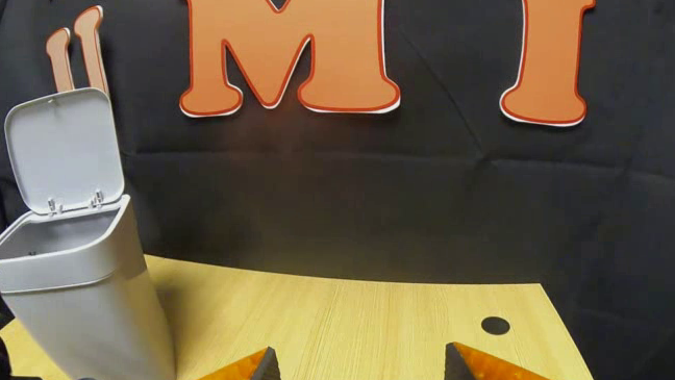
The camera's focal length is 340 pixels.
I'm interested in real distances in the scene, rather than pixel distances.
Checking: how far is the point at x=257, y=106 from the point at x=198, y=183? -> My estimate is 221mm.
What's the camera depth reading for the point at x=407, y=32? -> The depth is 465mm.
Estimate how far from the lens the point at x=455, y=166 is. -> About 557mm.
Estimate the real-world distance between the point at x=338, y=237 and the point at x=455, y=166. -> Around 277mm, point to point.
